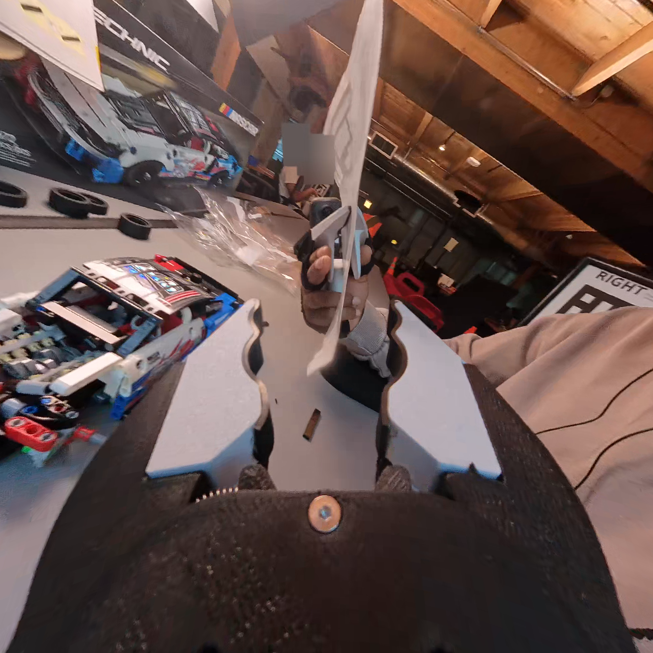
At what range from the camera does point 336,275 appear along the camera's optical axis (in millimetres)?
319

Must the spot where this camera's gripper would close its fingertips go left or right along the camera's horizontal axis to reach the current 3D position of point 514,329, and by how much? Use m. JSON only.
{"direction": "right", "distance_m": 0.286}

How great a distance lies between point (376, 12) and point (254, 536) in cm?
21.6

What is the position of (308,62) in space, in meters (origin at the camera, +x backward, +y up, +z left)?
(-4.880, 4.704, 0.324)

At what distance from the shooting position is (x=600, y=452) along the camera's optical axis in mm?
231

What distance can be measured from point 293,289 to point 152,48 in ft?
1.414

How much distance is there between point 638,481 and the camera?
7.92 inches

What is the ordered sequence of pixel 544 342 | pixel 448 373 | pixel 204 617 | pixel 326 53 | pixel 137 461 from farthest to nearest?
pixel 326 53, pixel 544 342, pixel 448 373, pixel 137 461, pixel 204 617

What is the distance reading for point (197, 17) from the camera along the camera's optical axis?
1.490ft

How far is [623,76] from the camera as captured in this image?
108.23 inches

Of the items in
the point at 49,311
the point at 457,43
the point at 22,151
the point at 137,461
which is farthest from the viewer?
the point at 457,43

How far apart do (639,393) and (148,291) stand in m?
0.428

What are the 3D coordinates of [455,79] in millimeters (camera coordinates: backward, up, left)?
(-3284, 2958, -1547)

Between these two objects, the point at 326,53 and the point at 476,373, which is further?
the point at 326,53

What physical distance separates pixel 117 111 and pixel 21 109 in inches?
4.46

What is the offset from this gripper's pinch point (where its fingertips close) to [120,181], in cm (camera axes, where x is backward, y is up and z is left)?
(-34.1, 24.7, 37.1)

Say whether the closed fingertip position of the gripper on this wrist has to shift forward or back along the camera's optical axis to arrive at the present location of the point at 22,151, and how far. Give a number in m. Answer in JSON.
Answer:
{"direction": "forward", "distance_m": 0.239}

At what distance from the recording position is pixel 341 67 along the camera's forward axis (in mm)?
4697

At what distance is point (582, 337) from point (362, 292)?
0.857 feet

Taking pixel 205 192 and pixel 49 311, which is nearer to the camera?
pixel 49 311

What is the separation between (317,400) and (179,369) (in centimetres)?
27.1

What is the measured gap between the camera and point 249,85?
12.865 ft

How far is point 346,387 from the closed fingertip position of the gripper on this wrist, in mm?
257

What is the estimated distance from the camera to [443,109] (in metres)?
3.506

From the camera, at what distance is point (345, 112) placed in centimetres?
18.6

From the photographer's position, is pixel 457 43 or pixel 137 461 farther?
pixel 457 43

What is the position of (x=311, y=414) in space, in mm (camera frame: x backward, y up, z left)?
(-317, -101, 18)
